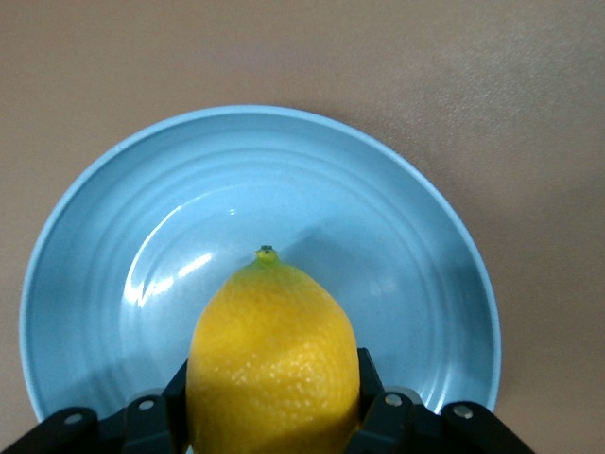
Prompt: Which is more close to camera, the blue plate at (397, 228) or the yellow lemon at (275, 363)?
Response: the yellow lemon

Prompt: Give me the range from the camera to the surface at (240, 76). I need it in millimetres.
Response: Its depth is about 163 mm.

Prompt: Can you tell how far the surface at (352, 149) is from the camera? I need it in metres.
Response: About 0.148 m from the camera.

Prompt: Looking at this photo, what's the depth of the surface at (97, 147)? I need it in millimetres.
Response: The camera is 174 mm from the surface at (97, 147).

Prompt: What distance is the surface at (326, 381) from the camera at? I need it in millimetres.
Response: Estimated at 113 mm.

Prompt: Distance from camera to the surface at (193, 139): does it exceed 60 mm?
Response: yes

